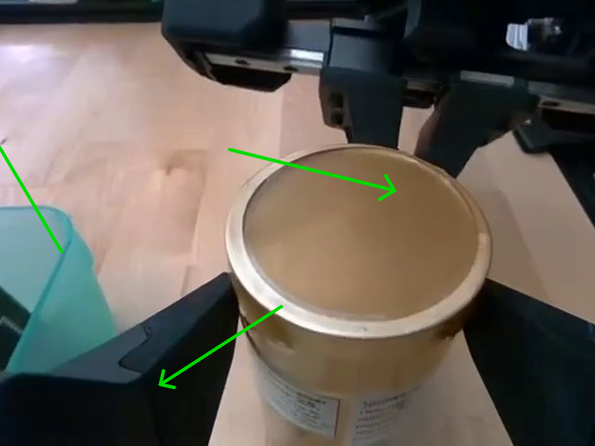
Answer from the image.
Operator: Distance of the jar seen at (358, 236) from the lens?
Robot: It's roughly 87 millimeters from the lens.
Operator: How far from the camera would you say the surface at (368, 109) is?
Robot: I'd say 136 millimeters.
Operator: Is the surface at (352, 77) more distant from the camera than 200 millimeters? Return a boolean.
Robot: False
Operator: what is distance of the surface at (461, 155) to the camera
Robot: I'd estimate 141 millimeters.
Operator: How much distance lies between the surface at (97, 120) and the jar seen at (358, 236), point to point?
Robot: They're about 267 millimeters apart.
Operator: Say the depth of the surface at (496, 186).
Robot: I'd estimate 238 millimeters.
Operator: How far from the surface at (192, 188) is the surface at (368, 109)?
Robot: Around 140 millimeters.
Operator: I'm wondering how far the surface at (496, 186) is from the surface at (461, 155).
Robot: Just about 115 millimeters.
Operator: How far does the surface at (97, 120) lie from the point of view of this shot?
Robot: Roughly 290 millimeters from the viewpoint.
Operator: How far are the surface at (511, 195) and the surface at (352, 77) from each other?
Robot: Around 152 millimeters, point to point.
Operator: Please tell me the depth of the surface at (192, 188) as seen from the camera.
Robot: Estimated at 244 millimeters.
